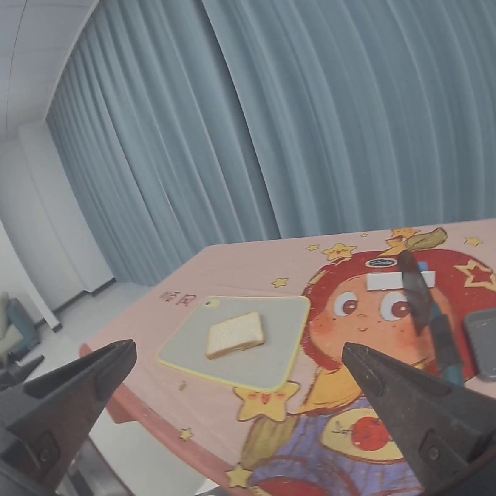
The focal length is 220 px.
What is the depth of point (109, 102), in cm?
155.9
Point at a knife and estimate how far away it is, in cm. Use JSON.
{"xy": [427, 310], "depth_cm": 21.1}
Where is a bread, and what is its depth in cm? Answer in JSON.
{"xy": [235, 333], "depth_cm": 35.5}
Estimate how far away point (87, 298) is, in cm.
302.3
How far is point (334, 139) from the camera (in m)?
0.912
